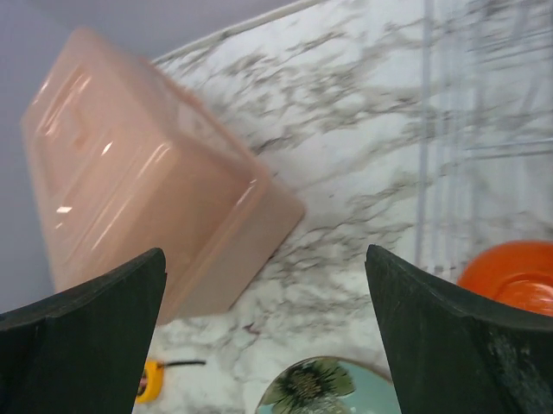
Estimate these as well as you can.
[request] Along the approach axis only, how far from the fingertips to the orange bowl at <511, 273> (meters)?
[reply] ~0.028 m
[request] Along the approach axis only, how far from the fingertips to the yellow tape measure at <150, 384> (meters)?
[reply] ~0.036 m
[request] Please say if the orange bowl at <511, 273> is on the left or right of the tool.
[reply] right
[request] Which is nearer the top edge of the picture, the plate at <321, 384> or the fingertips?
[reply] the fingertips
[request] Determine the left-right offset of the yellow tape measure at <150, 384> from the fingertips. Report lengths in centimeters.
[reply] 17.4 cm left
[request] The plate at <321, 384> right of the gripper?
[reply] yes
